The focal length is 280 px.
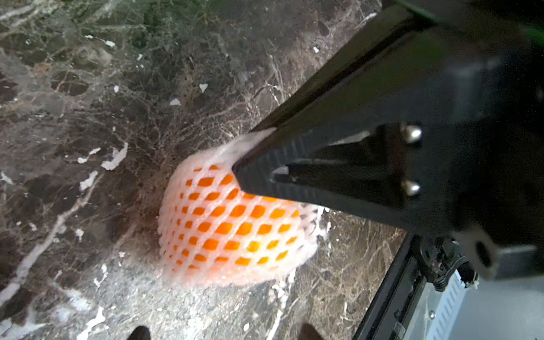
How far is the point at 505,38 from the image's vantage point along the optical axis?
0.076m

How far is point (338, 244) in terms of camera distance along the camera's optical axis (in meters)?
0.284

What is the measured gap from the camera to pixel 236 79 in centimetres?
23.5

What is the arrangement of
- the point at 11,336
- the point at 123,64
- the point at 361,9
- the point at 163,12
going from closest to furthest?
the point at 11,336
the point at 123,64
the point at 163,12
the point at 361,9

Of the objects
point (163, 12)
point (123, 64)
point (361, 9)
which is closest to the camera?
point (123, 64)

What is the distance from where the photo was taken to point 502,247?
91 millimetres

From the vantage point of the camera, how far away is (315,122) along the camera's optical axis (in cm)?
9.5

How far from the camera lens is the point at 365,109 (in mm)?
85

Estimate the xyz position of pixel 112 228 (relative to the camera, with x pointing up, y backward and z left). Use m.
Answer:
(-0.033, -0.153, 0.098)

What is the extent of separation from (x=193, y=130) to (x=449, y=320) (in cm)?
39.4

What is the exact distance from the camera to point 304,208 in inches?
4.97

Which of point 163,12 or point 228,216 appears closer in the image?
point 228,216

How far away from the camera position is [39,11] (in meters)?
0.146

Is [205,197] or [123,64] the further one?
[123,64]

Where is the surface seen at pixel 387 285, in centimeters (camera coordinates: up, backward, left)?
(-11.9, -32.4, -12.1)

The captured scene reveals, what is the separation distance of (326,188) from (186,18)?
0.588 ft

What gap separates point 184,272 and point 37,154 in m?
0.103

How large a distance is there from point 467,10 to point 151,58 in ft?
0.568

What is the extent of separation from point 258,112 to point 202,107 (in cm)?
5.4

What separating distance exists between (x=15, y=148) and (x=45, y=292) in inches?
2.96

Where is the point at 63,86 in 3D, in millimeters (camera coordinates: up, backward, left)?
(47, -148, 125)

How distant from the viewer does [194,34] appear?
0.215 metres
